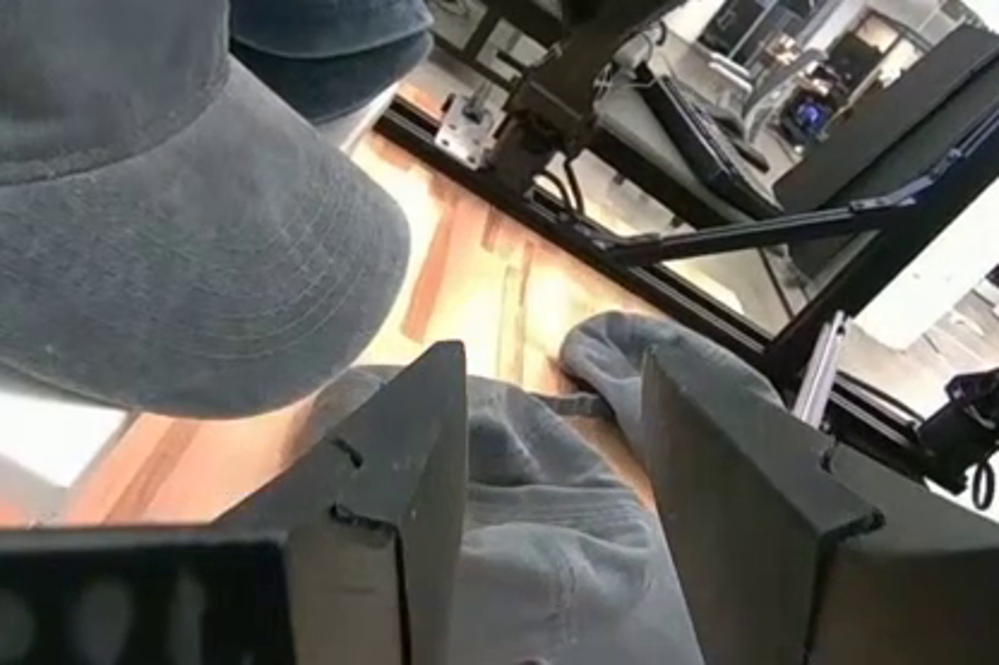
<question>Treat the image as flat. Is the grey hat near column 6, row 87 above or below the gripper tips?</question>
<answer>In the image, the grey hat near column 6, row 87 is above the gripper tips.</answer>
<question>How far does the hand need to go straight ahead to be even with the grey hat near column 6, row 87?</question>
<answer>Estimated 4.9 cm.</answer>
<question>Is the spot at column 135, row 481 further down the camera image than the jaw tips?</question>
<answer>Yes.</answer>
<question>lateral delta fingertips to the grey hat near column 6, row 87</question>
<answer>Roughly 10.2 cm to the left.</answer>
